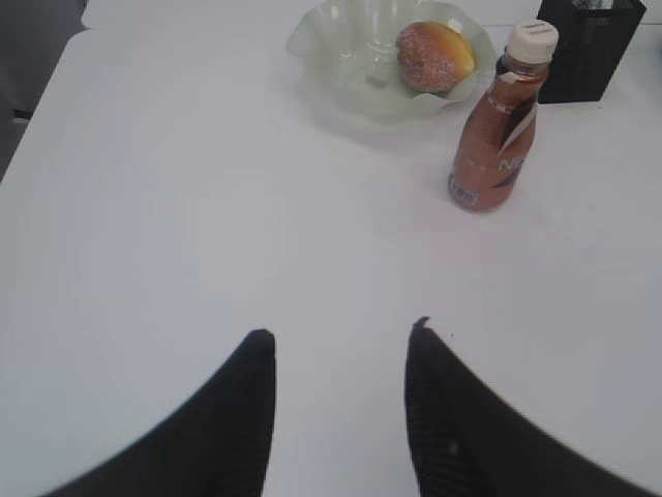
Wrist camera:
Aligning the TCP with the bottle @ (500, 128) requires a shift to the right.
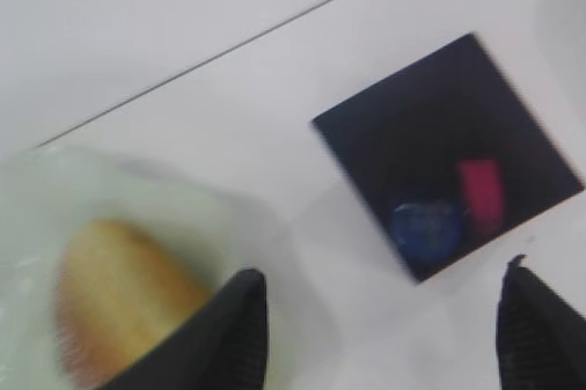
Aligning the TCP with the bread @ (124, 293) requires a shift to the left.
